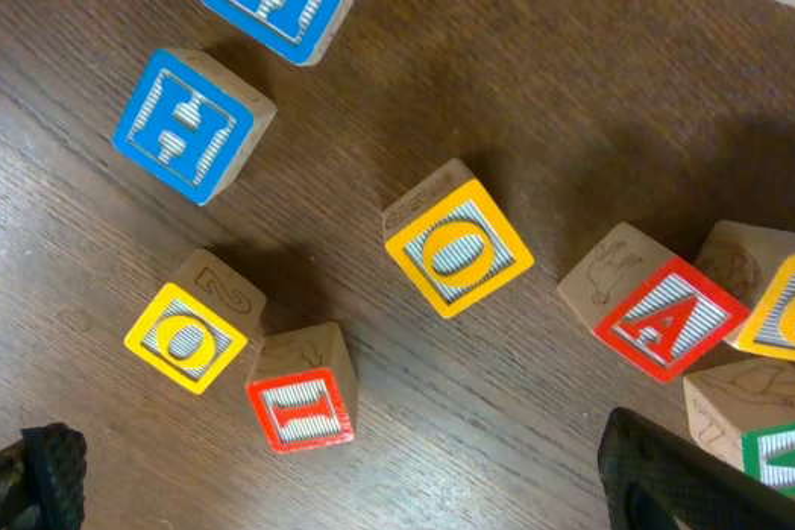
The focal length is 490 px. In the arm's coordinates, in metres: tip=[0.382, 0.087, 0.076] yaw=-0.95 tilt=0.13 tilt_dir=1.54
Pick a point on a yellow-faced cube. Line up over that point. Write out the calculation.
Yellow-faced cube: pixel (455, 248)
Spot straight below the gripper: (349, 282)
Gap right in the image ≈ 0.030 m
Gap up in the image ≈ 0.025 m
Image right, in the arm's axes = (cos(yaw), sin(yaw)) = (cos(-0.95), sin(-0.95)) = (0.582, -0.813)
Image up, in the arm's axes = (-sin(yaw), cos(yaw)) = (0.813, 0.582)
Move = gap right * image right + gap up * image up = 0.030 * (0.582, -0.813) + 0.025 * (0.813, 0.582) = (0.038, -0.010) m
Goal = tip + move = (0.382, 0.087) + (0.038, -0.010) = (0.420, 0.077) m
Distance to move = sqrt(0.038^2 + (-0.010)^2) = 0.039 m
Already lined up (within 0.02 m)? 0.039 >= 0.02, so no
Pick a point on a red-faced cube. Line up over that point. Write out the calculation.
Red-faced cube: pixel (301, 386)
Spot straight below the gripper: (349, 282)
Gap right in the image ≈ -0.013 m
Gap up in the image ≈ -0.024 m
Image right, in the arm's axes = (cos(yaw), sin(yaw)) = (cos(-0.95), sin(-0.95)) = (0.582, -0.813)
Image up, in the arm's axes = (-sin(yaw), cos(yaw)) = (0.813, 0.582)
Move = gap right * image right + gap up * image up = -0.013 * (0.582, -0.813) + (-0.024) * (0.813, 0.582) = (-0.027, -0.003) m
Goal = tip + move = (0.382, 0.087) + (-0.027, -0.003) = (0.355, 0.084) m
Distance to move = sqrt((-0.027)^2 + (-0.003)^2) = 0.027 m
Already lined up (within 0.02 m)? 0.027 >= 0.02, so no
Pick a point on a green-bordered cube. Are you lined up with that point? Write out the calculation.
Green-bordered cube: pixel (776, 447)
Spot straight below the gripper: (349, 282)
Gap right in the image ≈ 0.132 m
Gap up in the image ≈ -0.034 m
Image right, in the arm's axes = (cos(yaw), sin(yaw)) = (cos(-0.95), sin(-0.95)) = (0.582, -0.813)
Image up, in the arm's axes = (-sin(yaw), cos(yaw)) = (0.813, 0.582)
Move = gap right * image right + gap up * image up = 0.132 * (0.582, -0.813) + (-0.034) * (0.813, 0.582) = (0.049, -0.127) m
Goal = tip + move = (0.382, 0.087) + (0.049, -0.127) = (0.431, -0.040) m
Distance to move = sqrt(0.049^2 + (-0.127)^2) = 0.136 m
Lined up (within 0.02 m)? 0.136 >= 0.02, so no
